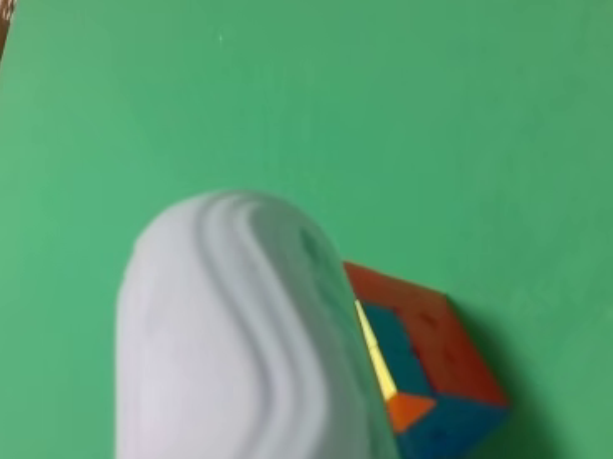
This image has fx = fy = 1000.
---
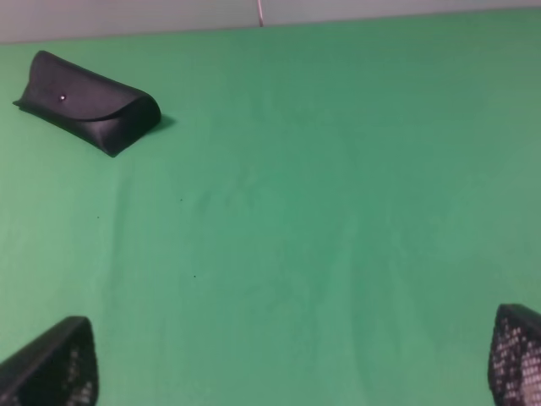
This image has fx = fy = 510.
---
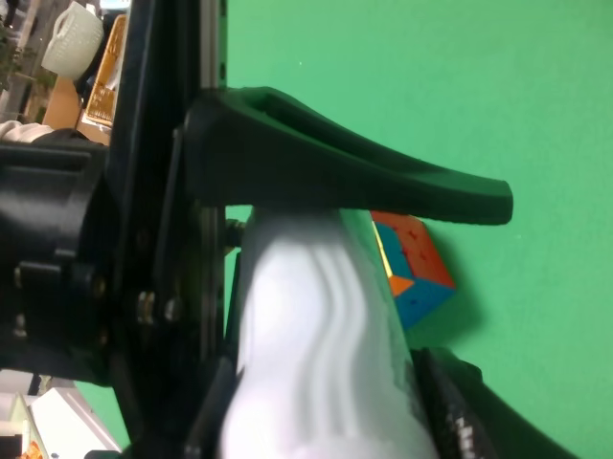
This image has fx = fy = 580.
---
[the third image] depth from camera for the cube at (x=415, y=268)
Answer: It's about 12.5 in away.
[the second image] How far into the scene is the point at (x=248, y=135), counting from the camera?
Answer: I'd say 20.9 in.
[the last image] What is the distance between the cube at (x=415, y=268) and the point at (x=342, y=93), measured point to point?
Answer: 7.7 in
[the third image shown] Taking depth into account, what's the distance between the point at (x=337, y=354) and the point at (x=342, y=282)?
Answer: About 0.7 in apart.
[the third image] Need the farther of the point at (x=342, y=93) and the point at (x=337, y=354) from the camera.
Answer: The point at (x=342, y=93) is the more distant one.
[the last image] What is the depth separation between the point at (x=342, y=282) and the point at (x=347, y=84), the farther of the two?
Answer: That's about 13.8 in.
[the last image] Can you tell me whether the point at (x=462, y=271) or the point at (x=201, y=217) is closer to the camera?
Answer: The closer one is the point at (x=201, y=217).
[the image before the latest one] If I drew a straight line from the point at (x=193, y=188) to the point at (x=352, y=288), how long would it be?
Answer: 7.3 in or so.
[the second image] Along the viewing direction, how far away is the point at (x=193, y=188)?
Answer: About 19.3 in from the camera.
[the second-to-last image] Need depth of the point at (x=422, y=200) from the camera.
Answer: 17.6 in or so.
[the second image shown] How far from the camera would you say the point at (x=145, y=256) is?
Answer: Looks like 17.5 in.
